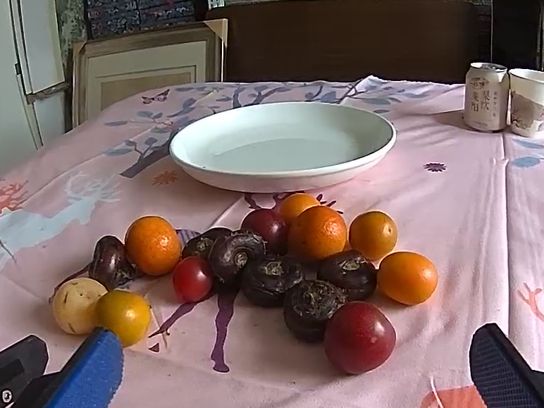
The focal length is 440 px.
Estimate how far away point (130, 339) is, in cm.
25.0
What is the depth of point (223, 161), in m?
0.50
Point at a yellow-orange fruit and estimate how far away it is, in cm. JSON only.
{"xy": [122, 316], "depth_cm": 24.9}
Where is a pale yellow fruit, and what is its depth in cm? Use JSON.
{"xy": [77, 304], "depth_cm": 25.7}
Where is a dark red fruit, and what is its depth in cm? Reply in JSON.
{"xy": [359, 337], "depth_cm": 22.0}
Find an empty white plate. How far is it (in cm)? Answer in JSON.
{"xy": [211, 154], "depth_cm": 52.0}
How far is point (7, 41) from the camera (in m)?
1.22
